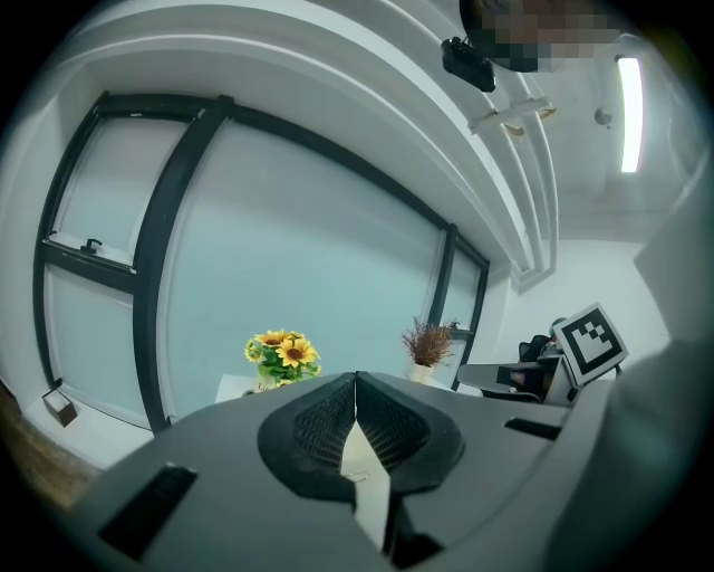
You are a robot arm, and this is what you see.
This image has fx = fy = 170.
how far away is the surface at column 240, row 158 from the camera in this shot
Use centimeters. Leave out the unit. 56.5
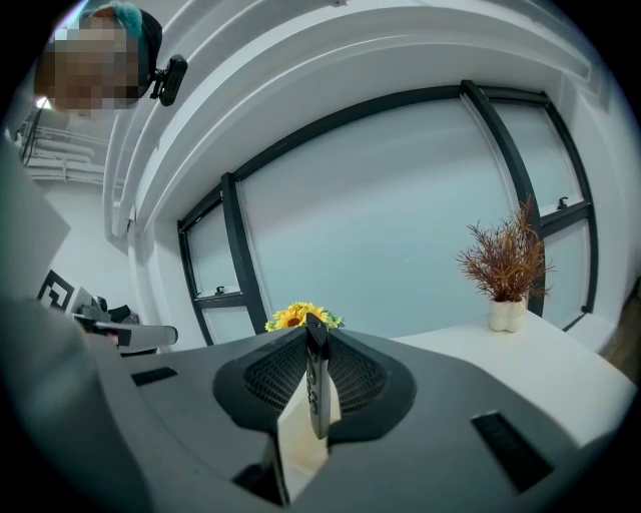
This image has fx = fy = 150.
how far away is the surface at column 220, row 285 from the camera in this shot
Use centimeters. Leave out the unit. 112.2
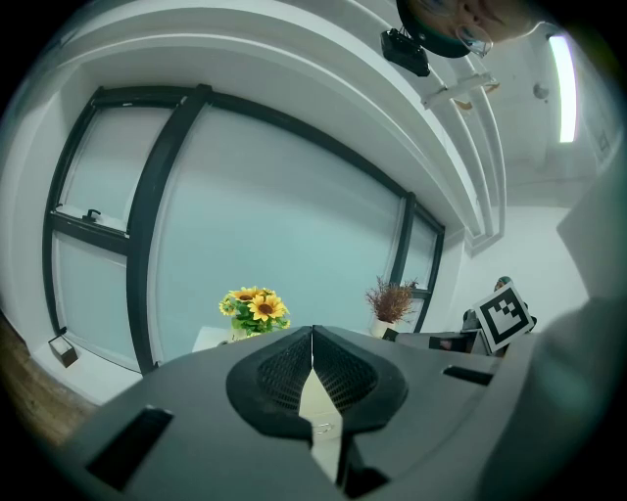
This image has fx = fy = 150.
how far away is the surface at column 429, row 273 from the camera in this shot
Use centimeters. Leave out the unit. 152.1
